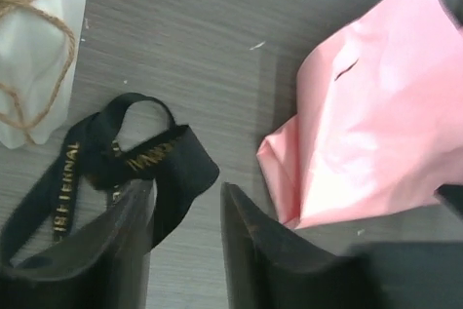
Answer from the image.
(1) Which side of the frame, right or left, is free of the white vase?
Solution: Right
(2) Gust hitting the white vase on its outward-facing side: would it move left or right in the photo?
Solution: Right
